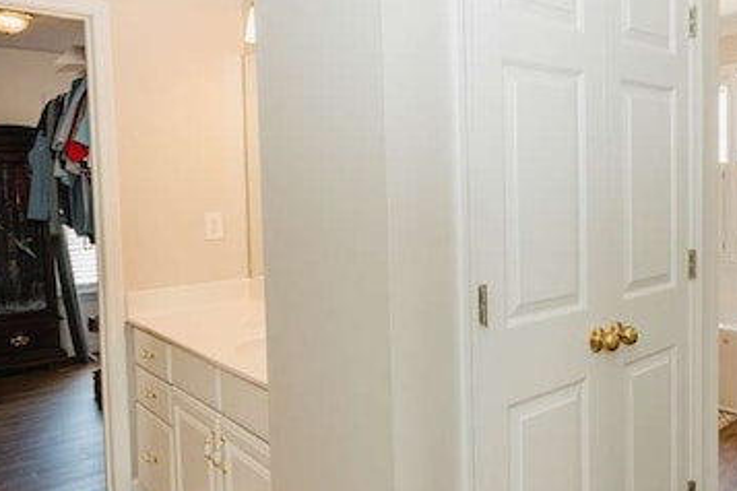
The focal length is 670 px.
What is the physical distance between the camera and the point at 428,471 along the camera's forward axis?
142cm

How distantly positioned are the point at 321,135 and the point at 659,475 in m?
1.43

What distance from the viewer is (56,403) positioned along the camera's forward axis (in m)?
4.73

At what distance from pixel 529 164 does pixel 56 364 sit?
16.6 ft

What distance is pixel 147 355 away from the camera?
294cm

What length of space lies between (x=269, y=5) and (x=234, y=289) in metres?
1.98

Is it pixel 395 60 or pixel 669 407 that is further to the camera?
pixel 669 407

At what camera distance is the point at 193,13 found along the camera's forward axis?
10.6 feet

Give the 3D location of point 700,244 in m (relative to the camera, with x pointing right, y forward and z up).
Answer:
(1.07, 2.02, 0.00)

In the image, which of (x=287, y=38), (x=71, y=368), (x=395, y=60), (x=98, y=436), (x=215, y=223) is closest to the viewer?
(x=395, y=60)

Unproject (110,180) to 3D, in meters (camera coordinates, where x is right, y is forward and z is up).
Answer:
(-1.08, 3.04, 0.28)

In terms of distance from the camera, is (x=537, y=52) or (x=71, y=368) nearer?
(x=537, y=52)

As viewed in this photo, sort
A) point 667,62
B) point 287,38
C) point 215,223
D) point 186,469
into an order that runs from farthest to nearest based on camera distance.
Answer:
point 215,223
point 186,469
point 667,62
point 287,38

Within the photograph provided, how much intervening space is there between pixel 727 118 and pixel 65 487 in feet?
15.2

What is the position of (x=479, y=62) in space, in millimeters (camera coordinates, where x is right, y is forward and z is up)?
(245, 1412, 397)

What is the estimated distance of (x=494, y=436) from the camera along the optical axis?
1511 millimetres

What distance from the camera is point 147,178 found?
3.15 m

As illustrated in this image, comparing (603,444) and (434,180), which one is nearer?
(434,180)

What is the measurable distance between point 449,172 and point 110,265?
2104mm

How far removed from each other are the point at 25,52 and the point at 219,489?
15.0 feet

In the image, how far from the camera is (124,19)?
10.0ft

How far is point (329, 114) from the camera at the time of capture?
1.46 m

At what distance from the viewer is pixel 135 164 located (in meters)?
3.11
